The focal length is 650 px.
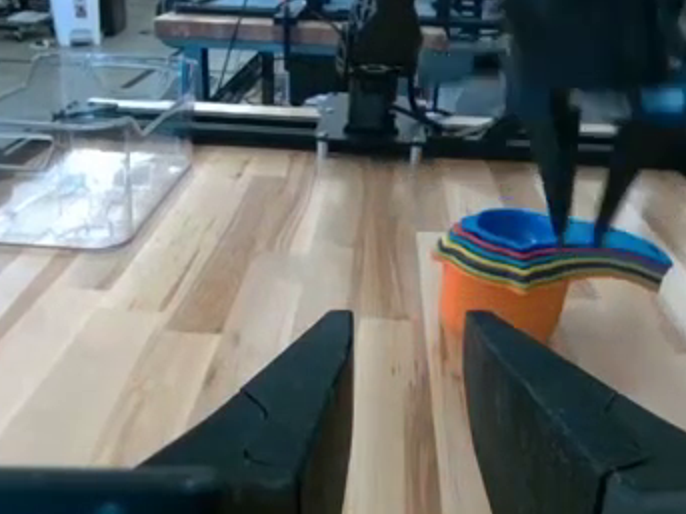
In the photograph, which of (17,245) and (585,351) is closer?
(585,351)

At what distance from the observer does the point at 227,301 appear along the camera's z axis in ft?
1.501

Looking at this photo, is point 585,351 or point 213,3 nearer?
point 585,351

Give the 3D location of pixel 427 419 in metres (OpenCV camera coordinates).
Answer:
(0.046, 0.089, 0.359)

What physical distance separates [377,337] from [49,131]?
0.279 metres

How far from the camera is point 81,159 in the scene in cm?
48.9

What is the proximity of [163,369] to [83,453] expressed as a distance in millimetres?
73

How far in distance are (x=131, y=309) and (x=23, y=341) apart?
0.224 feet

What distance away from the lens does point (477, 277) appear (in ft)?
1.260

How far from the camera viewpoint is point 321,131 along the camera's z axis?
745mm

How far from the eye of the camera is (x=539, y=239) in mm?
407

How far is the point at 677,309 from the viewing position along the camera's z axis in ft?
1.539

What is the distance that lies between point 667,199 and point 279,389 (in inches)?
26.81

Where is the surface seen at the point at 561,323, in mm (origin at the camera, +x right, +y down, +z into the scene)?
(151, 46, 448)

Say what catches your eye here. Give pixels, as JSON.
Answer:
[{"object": "clear basket", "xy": [57, 175]}]

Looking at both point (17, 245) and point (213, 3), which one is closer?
point (17, 245)

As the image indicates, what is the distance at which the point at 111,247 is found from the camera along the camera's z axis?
1.720 feet

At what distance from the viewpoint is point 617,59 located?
255 millimetres
